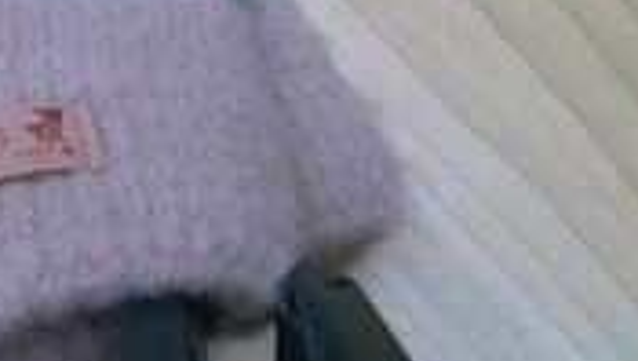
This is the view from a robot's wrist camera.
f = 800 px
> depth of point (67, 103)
9.2 centimeters
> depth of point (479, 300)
14.0 centimeters
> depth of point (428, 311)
13.7 centimeters
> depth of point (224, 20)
11.9 centimeters
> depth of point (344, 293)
9.2 centimeters
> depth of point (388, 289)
13.7 centimeters
